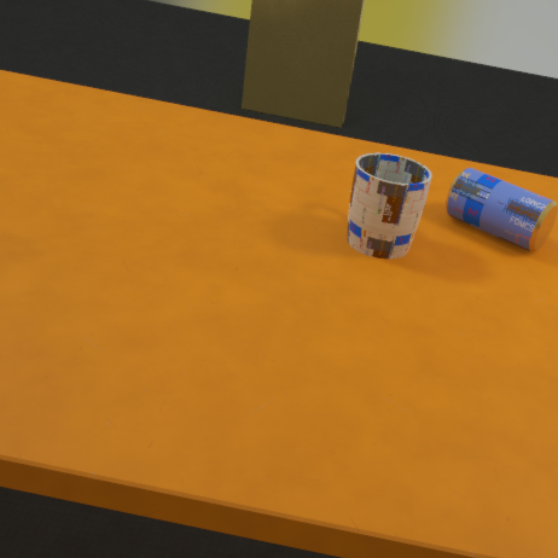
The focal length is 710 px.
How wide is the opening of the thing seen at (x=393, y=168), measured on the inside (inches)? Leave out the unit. 3.1
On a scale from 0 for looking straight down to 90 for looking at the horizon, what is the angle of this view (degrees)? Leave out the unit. 58
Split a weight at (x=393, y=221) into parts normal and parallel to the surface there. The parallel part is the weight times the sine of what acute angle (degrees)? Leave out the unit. 87
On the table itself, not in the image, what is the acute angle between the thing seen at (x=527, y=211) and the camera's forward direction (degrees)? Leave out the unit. 53
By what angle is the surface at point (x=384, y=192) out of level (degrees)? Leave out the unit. 89
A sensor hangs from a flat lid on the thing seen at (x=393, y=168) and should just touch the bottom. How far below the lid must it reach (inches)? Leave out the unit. 3.4
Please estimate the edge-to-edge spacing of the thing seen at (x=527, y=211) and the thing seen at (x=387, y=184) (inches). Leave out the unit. 3.0
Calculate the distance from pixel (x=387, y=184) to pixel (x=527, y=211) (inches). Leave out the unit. 7.6
